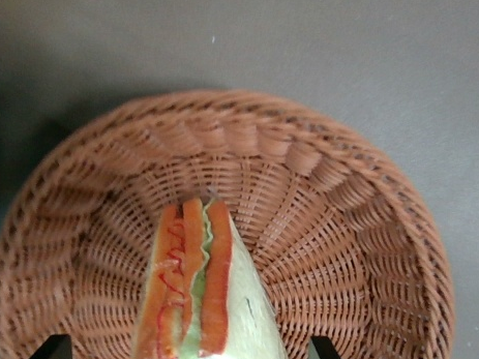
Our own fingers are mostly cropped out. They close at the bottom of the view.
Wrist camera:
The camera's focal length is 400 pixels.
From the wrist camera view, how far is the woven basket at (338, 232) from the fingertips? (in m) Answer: 0.149 m
